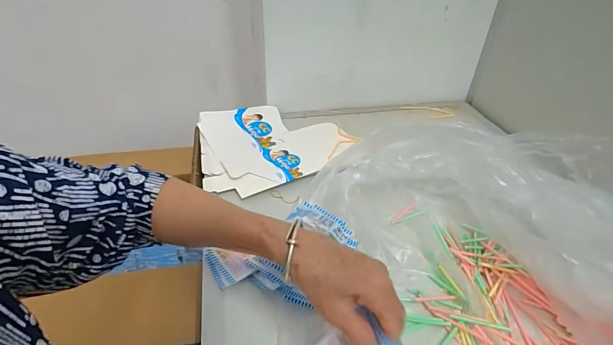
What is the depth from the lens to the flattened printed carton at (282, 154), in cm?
66.3
